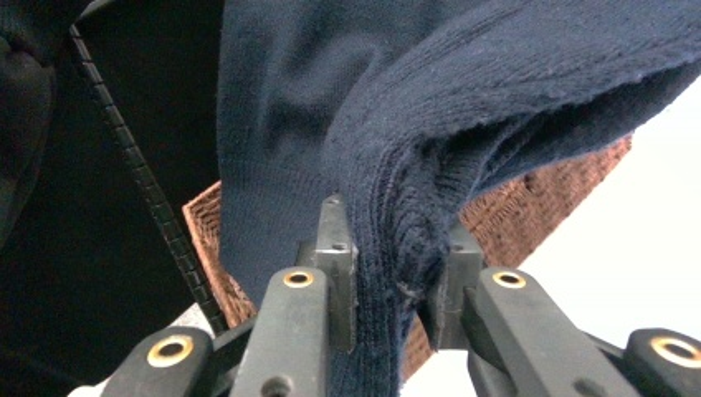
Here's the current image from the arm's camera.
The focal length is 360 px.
Query: I need to know which of the spot at (394, 229) and the spot at (688, 245) is farther from the camera. Tell me briefly.
Result: The spot at (688, 245) is more distant.
Query: Can you tell how far the garment at (389, 240) is from the camera, in centimeters? Round it. Tell me briefly.
Result: Estimated at 8 cm.
Query: Distance from camera to the spot at (119, 37): does it exceed 60 cm? Write 1 for yes and 0 for no.
Result: 1
